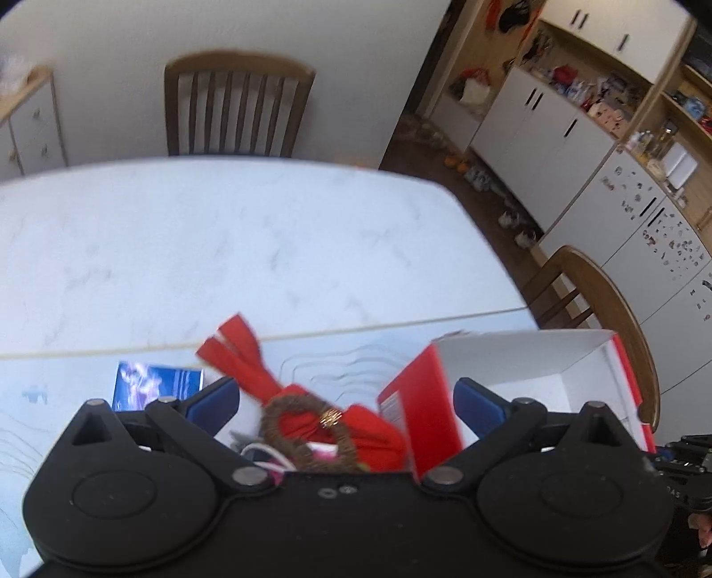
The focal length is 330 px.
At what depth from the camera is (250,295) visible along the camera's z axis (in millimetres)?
322

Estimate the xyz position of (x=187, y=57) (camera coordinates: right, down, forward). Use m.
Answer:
(-0.463, -0.691, 0.655)

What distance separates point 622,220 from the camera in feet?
4.241

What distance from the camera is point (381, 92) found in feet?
3.351

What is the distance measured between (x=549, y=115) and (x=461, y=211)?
180.4cm

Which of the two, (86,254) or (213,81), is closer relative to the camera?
(86,254)

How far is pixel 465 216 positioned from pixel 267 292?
36.4cm

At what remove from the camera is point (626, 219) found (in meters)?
1.268

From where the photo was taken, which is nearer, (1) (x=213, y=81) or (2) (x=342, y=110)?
(1) (x=213, y=81)

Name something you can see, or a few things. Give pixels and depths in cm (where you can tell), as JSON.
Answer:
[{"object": "red cloth pouch", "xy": [370, 427], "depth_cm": 22.7}, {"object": "blue printed packet", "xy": [156, 385], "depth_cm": 21.6}, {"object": "white marble-patterned table", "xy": [223, 231], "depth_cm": 35.7}, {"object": "brown braided cord", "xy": [307, 445]}]

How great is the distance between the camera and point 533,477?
5.4 cm

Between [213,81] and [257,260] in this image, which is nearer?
[257,260]

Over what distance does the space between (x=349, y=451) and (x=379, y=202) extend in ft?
1.203

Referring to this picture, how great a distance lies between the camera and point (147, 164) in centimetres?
38.5

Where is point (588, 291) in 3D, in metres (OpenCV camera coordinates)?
(0.497, -0.025, 0.573)

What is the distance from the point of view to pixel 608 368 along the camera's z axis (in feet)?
1.009

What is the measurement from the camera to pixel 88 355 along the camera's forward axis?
9.06 inches

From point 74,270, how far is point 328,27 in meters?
0.980
